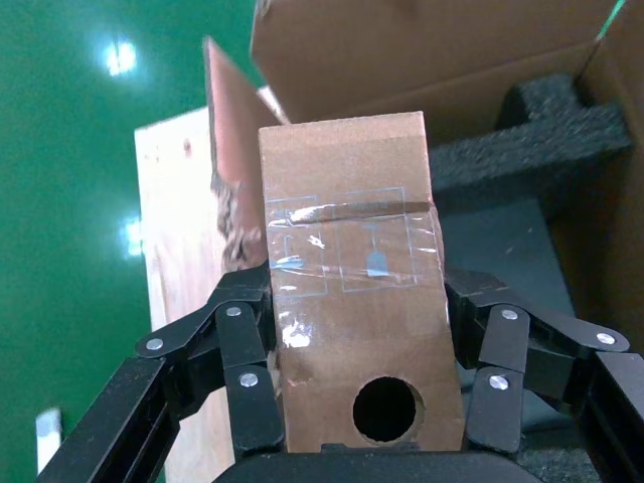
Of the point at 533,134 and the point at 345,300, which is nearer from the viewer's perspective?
the point at 345,300

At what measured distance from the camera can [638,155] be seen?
35.2 centimetres

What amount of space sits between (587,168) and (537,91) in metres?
0.081

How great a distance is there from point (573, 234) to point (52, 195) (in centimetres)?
60.6

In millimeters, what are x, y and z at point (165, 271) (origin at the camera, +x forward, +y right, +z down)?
(485, -175, 33)

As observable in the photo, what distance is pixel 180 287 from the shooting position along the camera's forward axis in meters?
0.478

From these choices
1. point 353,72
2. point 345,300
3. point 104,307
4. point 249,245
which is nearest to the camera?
point 345,300

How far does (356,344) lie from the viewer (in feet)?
0.429

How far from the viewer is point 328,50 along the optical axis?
0.349 m

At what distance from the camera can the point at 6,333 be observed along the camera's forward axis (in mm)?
523

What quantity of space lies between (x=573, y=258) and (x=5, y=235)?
0.671 metres

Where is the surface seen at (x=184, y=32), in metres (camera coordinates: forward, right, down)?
(0.526, -0.166, -0.252)

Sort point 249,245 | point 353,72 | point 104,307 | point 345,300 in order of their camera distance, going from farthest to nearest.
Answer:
1. point 104,307
2. point 353,72
3. point 249,245
4. point 345,300

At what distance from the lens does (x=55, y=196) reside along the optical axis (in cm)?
53.6

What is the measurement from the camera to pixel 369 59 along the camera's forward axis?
1.181ft

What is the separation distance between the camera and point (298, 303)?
0.439 feet

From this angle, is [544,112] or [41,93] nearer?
[544,112]

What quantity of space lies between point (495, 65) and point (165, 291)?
396 mm

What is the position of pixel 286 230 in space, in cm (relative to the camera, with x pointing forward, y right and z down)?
(13.8, -1.1, -0.3)

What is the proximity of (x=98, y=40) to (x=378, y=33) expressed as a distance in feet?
1.341

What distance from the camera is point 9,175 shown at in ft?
1.827

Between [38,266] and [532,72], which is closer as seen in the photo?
[532,72]

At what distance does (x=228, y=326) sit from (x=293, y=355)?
1.04 inches
